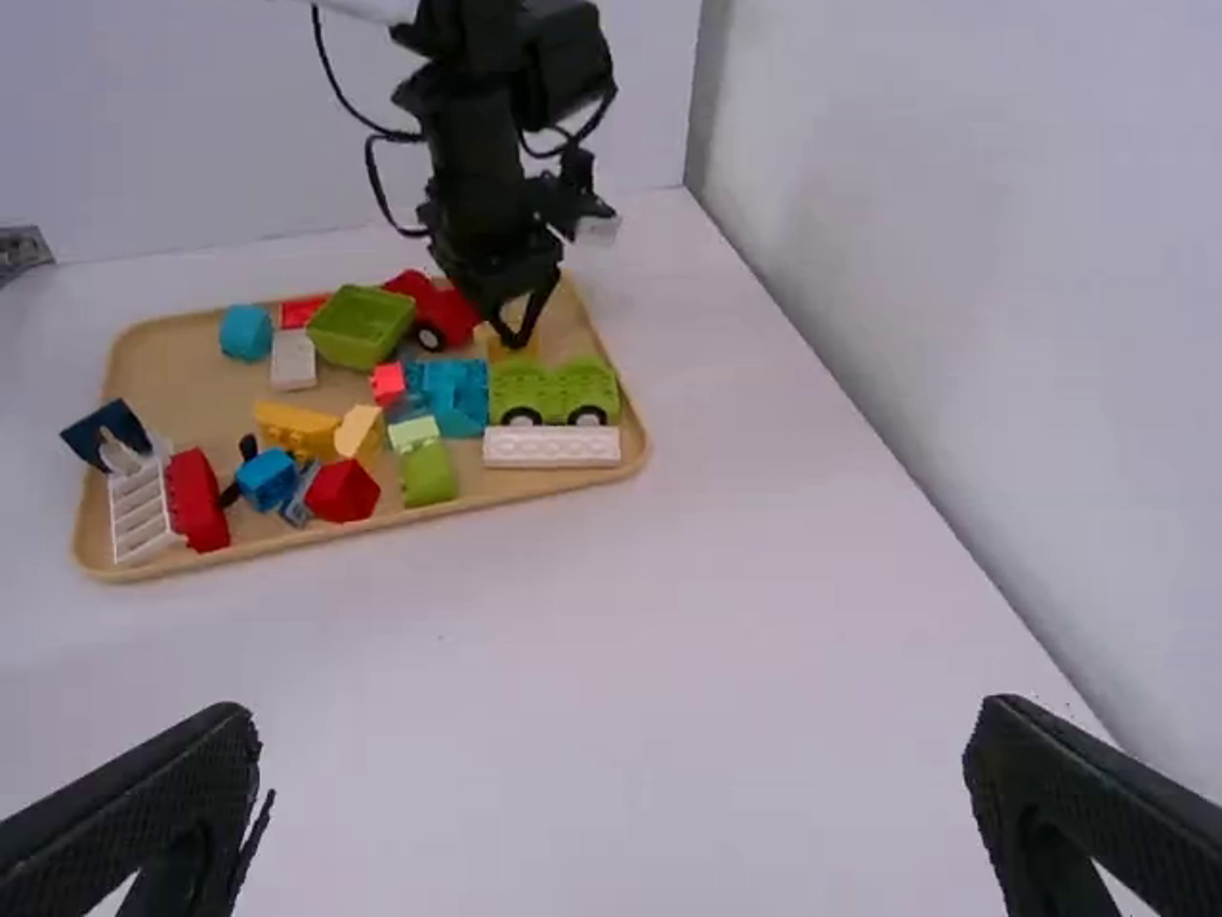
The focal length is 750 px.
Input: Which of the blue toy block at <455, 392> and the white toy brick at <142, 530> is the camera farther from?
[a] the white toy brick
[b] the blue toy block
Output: [b]
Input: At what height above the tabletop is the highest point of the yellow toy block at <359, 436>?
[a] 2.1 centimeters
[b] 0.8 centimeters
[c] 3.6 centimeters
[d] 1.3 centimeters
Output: [c]
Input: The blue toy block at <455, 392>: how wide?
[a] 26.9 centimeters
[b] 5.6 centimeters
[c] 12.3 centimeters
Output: [b]
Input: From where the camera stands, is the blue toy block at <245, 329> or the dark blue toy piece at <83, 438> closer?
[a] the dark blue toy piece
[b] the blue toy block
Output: [a]
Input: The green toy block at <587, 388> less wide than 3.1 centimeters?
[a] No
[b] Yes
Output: [a]
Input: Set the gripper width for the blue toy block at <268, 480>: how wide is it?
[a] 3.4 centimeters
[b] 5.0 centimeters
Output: [a]
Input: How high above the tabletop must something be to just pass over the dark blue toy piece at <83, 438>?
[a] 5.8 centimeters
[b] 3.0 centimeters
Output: [a]
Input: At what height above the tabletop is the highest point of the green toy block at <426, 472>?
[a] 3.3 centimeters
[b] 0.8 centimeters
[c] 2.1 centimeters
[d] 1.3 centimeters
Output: [a]
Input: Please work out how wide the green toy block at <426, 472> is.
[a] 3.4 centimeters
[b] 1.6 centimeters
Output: [a]
